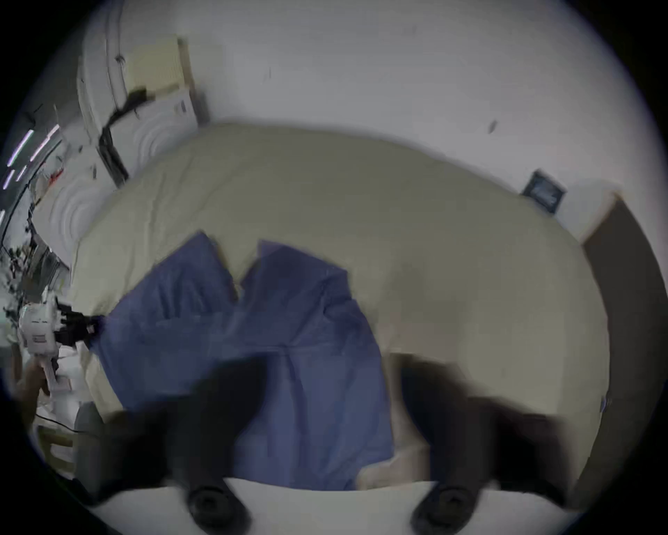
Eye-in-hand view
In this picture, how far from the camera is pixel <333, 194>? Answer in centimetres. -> 38.1 centimetres
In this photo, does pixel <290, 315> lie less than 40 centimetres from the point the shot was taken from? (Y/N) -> Y
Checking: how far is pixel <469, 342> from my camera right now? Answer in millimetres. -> 218 millimetres
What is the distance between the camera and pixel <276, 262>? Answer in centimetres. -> 28.0 centimetres
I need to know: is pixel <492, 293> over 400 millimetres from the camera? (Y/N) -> N
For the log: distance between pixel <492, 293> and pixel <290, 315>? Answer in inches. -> 12.4 inches
